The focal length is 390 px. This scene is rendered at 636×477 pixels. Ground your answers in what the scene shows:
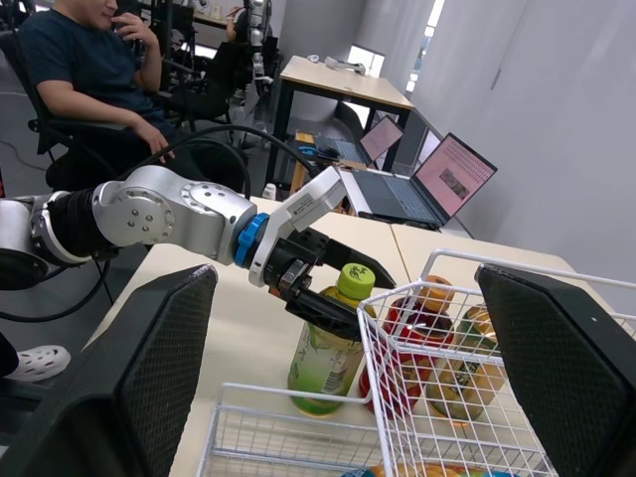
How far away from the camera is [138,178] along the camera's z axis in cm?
31.0

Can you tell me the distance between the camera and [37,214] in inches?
12.68

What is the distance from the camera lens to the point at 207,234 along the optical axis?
12.46 inches

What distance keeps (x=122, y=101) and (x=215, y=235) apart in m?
1.125

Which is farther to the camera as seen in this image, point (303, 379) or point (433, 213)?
point (433, 213)

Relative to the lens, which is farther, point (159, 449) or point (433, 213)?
point (433, 213)

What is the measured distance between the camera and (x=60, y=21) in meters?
1.011

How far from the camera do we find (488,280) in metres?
0.100

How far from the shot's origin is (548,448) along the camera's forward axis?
7.4 centimetres

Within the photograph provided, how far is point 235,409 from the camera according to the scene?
31.8 centimetres

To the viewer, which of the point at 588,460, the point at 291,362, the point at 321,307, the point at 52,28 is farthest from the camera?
the point at 52,28

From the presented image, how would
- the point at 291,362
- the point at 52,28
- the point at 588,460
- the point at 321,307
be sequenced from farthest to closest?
the point at 52,28
the point at 291,362
the point at 321,307
the point at 588,460

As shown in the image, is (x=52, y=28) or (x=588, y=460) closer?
(x=588, y=460)

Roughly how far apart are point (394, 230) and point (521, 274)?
68.8 cm

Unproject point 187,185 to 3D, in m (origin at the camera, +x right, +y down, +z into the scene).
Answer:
(-0.109, -0.045, 0.326)

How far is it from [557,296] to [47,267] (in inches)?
14.97

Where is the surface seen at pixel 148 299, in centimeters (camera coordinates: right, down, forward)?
(-3.2, 1.1, 7.3)

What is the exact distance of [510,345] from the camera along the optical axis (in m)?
0.089

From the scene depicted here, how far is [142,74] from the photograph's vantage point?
1.349 meters

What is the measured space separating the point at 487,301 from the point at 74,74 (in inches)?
51.62

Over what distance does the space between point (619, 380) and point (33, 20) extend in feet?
4.361

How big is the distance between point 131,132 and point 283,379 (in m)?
0.998

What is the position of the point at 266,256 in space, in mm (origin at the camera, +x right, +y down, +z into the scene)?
(-39, 14, 304)
